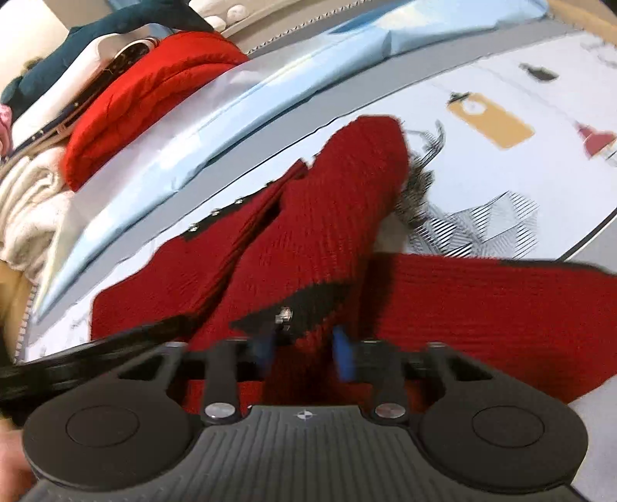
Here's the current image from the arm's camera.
What distance separates pixel (311, 81) from the camera? -> Somewhere near 44.4 centimeters.
Find the distance between pixel (445, 61) and pixel (453, 161). -> Best guess: 25.5 centimeters.
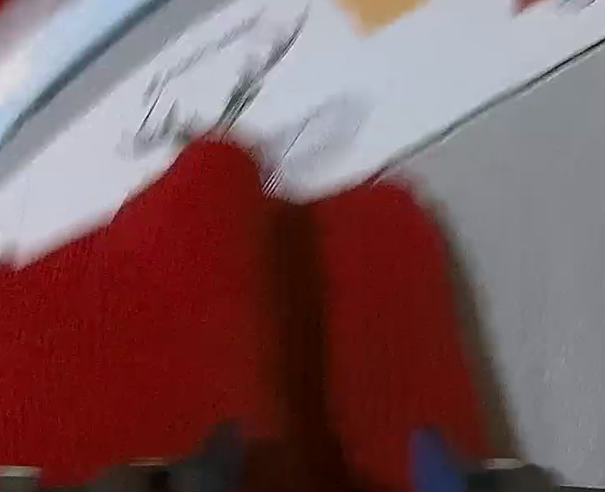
What distance separates pixel (317, 182) from the camera? -> Somewhere near 35.2 centimeters.
Find the distance between pixel (317, 182) and pixel (243, 130). -> Best guess: 9.5 centimeters.
